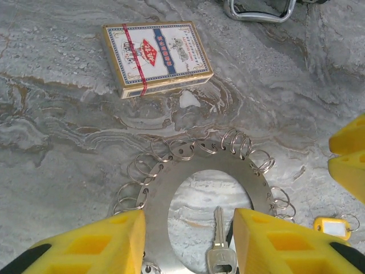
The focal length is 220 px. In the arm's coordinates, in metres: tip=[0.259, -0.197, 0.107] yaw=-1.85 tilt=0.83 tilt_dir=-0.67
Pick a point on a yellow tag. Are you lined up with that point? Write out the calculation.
Yellow tag: at (334, 227)
Where the gripper would land if lowered vertically: (142, 215)
Error right in the image: about 0.208 m
Error up in the image: about -0.014 m
Image right, in the arm's axes = (cos(yaw), sin(yaw)) = (cos(-1.85), sin(-1.85)) = (-0.276, -0.961)
Image up, in the arm's axes = (-sin(yaw), cos(yaw)) = (0.961, -0.276)
Move = error right * image right + error up * image up = 0.208 * (-0.276, -0.961) + (-0.014) * (0.961, -0.276) = (-0.071, -0.196) m
New position = tip + move = (0.259, -0.197) + (-0.071, -0.196) = (0.188, -0.393) m
Distance to move = sqrt((-0.071)^2 + (-0.196)^2) = 0.208 m
Lined up (within 0.02 m)? 0.208 >= 0.02, so no
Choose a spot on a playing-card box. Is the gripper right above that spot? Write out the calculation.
Playing-card box: at (155, 56)
Where the gripper would land if lowered vertically: (142, 215)
Error right in the image: about -0.003 m
Error up in the image: about 0.130 m
Image right, in the arm's axes = (cos(yaw), sin(yaw)) = (cos(-1.85), sin(-1.85)) = (-0.276, -0.961)
Image up, in the arm's axes = (-sin(yaw), cos(yaw)) = (0.961, -0.276)
Move = error right * image right + error up * image up = -0.003 * (-0.276, -0.961) + 0.130 * (0.961, -0.276) = (0.126, -0.033) m
New position = tip + move = (0.259, -0.197) + (0.126, -0.033) = (0.385, -0.230) m
Distance to move = sqrt(0.126^2 + (-0.033)^2) = 0.130 m
Lined up (within 0.02 m)? 0.130 >= 0.02, so no
